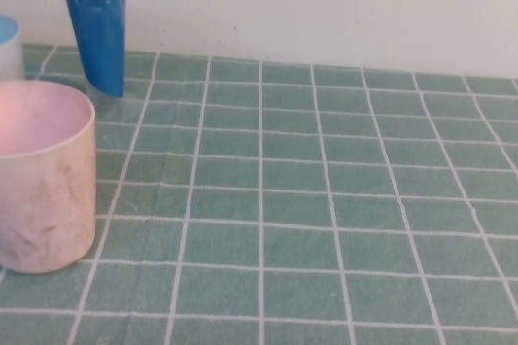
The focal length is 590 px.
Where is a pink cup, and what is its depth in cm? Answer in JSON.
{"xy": [25, 131], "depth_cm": 30.7}
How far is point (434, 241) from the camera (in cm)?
36.4
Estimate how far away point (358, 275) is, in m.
0.34
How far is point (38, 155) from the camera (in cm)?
25.4
